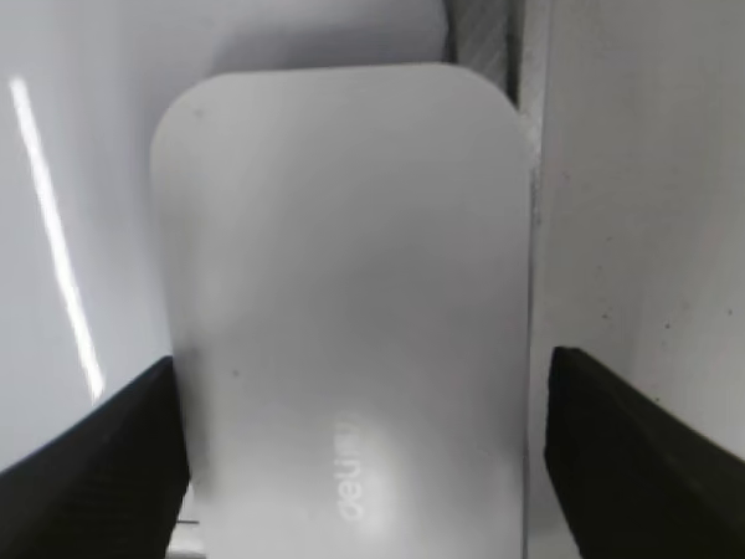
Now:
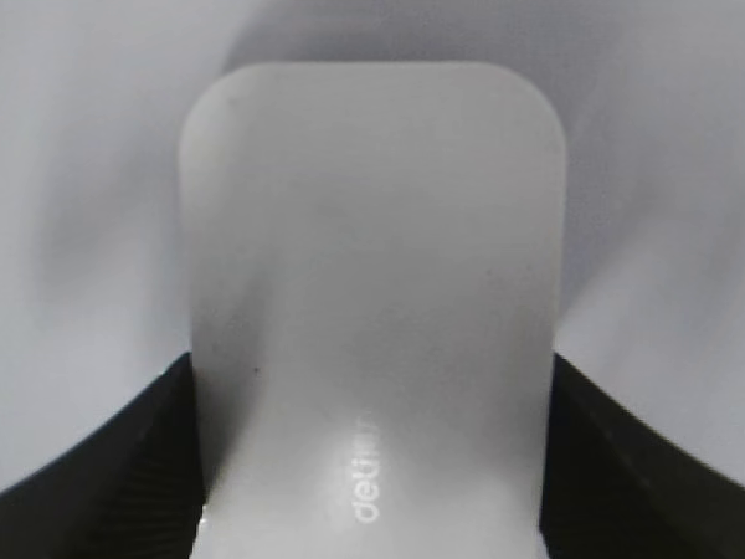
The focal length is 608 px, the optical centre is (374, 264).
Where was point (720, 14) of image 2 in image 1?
out of view
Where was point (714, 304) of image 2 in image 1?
out of view
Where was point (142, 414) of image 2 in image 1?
on the gripper
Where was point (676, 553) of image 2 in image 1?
on the gripper
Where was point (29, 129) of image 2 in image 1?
out of view
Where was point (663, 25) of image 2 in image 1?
out of view
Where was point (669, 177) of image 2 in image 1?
out of view
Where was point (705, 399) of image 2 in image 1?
out of view
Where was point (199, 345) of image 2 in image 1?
moved
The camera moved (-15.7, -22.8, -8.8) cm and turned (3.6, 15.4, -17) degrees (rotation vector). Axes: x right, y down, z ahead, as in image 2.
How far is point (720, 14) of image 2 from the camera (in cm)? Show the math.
In image 1: out of view, so can't triangulate
Depth by eye: about 12.7 cm
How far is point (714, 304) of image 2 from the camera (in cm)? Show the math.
In image 1: out of view, so can't triangulate
Depth by eye: about 14.7 cm
